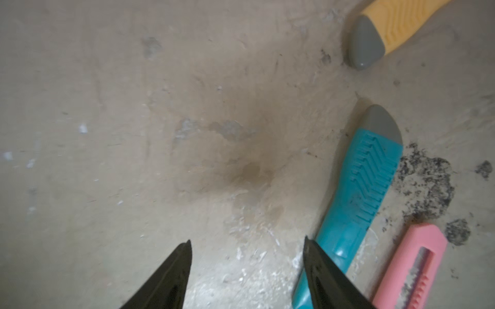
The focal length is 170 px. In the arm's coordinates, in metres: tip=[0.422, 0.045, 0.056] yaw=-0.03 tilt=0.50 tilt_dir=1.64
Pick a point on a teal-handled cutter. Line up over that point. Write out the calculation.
Teal-handled cutter: pixel (372, 160)
Spot straight below the gripper: (250, 223)
Error right in the image: about 0.087 m
Error up in the image: about 0.049 m
Image right, in the arm's axes = (cos(yaw), sin(yaw)) = (cos(-0.03), sin(-0.03)) = (1.000, -0.030)
Image up, in the arm's axes = (-sin(yaw), cos(yaw)) = (0.030, 1.000)
Move = error right * image right + error up * image up = 0.087 * (1.000, -0.030) + 0.049 * (0.030, 1.000) = (0.088, 0.046) m
New position = tip + move = (0.422, 0.045) + (0.088, 0.046) = (0.510, 0.091) m
Distance to move = sqrt(0.088^2 + 0.046^2) = 0.099 m
Lined up before moving (within 0.02 m)? 0.099 >= 0.02, so no
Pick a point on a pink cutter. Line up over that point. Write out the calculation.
Pink cutter: pixel (423, 235)
Spot straight below the gripper: (250, 223)
Error right in the image: about 0.127 m
Error up in the image: about -0.002 m
Image right, in the arm's axes = (cos(yaw), sin(yaw)) = (cos(-0.03), sin(-0.03)) = (1.000, -0.030)
Image up, in the arm's axes = (-sin(yaw), cos(yaw)) = (0.030, 1.000)
Move = error right * image right + error up * image up = 0.127 * (1.000, -0.030) + (-0.002) * (0.030, 1.000) = (0.127, -0.006) m
New position = tip + move = (0.422, 0.045) + (0.127, -0.006) = (0.549, 0.039) m
Distance to move = sqrt(0.127^2 + (-0.006)^2) = 0.127 m
Lined up before moving (within 0.02 m)? 0.127 >= 0.02, so no
